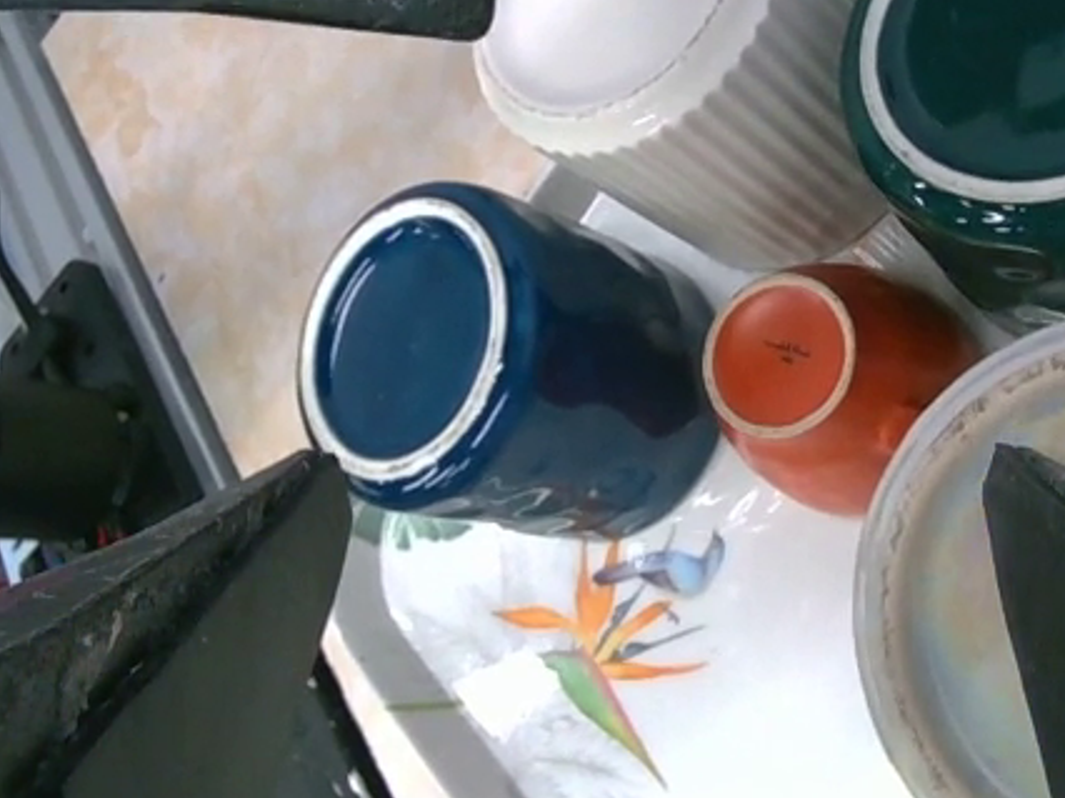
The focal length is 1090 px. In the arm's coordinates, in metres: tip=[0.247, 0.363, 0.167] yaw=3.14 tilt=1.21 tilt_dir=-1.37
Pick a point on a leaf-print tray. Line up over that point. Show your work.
Leaf-print tray: pixel (636, 716)
Spot straight below the gripper: (947, 555)
Gap right in the picture: about -0.093 m
Gap up in the picture: about -0.041 m
Picture right, in the arm's axes = (cos(yaw), sin(yaw)) = (cos(3.14), sin(3.14)) = (-1.000, 0.002)
Picture up, in the arm's axes = (-sin(yaw), cos(yaw)) = (-0.002, -1.000)
Move = gap right * picture right + gap up * picture up = -0.093 * (-1.000, 0.002) + (-0.041) * (-0.002, -1.000) = (0.093, 0.041) m
Goal = tip + move = (0.247, 0.363) + (0.093, 0.041) = (0.340, 0.404) m
Distance to move = sqrt(0.093^2 + 0.041^2) = 0.102 m
Lined up already (within 0.02 m)? 0.102 >= 0.02, so no
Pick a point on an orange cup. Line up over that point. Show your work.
Orange cup: pixel (836, 343)
Spot straight below the gripper: (947, 555)
Gap right in the picture: about -0.007 m
Gap up in the picture: about 0.042 m
Picture right, in the arm's axes = (cos(yaw), sin(yaw)) = (cos(3.14), sin(3.14)) = (-1.000, 0.002)
Picture up, in the arm's axes = (-sin(yaw), cos(yaw)) = (-0.002, -1.000)
Move = gap right * picture right + gap up * picture up = -0.007 * (-1.000, 0.002) + 0.042 * (-0.002, -1.000) = (0.007, -0.042) m
Goal = tip + move = (0.247, 0.363) + (0.007, -0.042) = (0.254, 0.321) m
Distance to move = sqrt(0.007^2 + (-0.042)^2) = 0.043 m
Lined up already (within 0.02 m)? 0.043 >= 0.02, so no
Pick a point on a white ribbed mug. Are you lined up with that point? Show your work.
White ribbed mug: pixel (658, 48)
Spot straight below the gripper: (947, 555)
Gap right in the picture: about -0.027 m
Gap up in the picture: about 0.098 m
Picture right, in the arm's axes = (cos(yaw), sin(yaw)) = (cos(3.14), sin(3.14)) = (-1.000, 0.002)
Picture up, in the arm's axes = (-sin(yaw), cos(yaw)) = (-0.002, -1.000)
Move = gap right * picture right + gap up * picture up = -0.027 * (-1.000, 0.002) + 0.098 * (-0.002, -1.000) = (0.027, -0.098) m
Goal = tip + move = (0.247, 0.363) + (0.027, -0.098) = (0.274, 0.265) m
Distance to move = sqrt(0.027^2 + (-0.098)^2) = 0.102 m
Lined up (within 0.02 m)? 0.102 >= 0.02, so no
